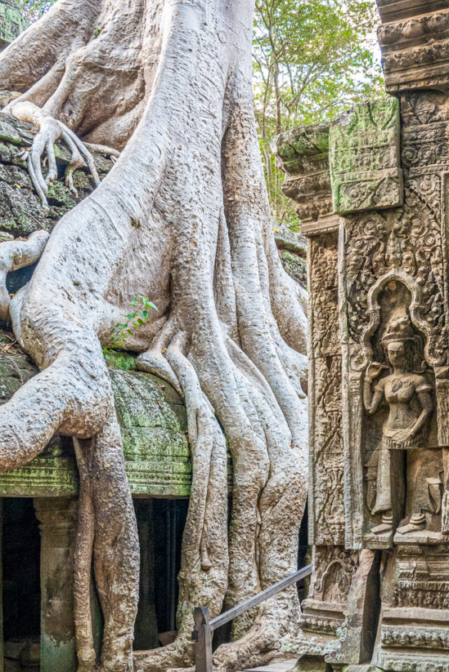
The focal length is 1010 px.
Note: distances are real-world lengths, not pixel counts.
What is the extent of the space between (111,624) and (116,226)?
2.85 m

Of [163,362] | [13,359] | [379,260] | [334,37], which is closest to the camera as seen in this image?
[379,260]

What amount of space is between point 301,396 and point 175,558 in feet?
5.89

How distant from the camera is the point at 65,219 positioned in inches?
286

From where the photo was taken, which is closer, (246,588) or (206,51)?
(246,588)

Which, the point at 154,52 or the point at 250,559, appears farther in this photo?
the point at 154,52

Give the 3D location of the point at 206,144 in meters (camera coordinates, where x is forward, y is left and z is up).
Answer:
(8.61, 0.15, 1.63)

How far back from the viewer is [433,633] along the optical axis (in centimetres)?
346

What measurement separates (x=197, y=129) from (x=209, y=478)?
3036 mm

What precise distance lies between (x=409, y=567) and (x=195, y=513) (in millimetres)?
3637

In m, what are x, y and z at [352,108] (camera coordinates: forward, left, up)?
(4.02, -0.50, 0.90)

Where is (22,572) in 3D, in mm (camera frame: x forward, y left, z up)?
(8379, 1685, -1979)

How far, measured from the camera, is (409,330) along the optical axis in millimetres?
3743

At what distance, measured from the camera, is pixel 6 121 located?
8.24 meters

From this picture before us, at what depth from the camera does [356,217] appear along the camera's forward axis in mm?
3946

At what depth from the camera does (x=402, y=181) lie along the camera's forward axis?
12.7ft

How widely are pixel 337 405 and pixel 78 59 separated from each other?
245 inches

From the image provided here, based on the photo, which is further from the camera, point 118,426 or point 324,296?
point 118,426

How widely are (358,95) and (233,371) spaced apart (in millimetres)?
8233

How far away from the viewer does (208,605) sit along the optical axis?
7.07 m

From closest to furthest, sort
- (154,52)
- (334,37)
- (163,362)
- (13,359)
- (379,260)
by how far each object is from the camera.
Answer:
1. (379,260)
2. (13,359)
3. (163,362)
4. (154,52)
5. (334,37)

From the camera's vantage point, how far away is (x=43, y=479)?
614cm

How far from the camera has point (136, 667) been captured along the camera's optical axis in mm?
6630
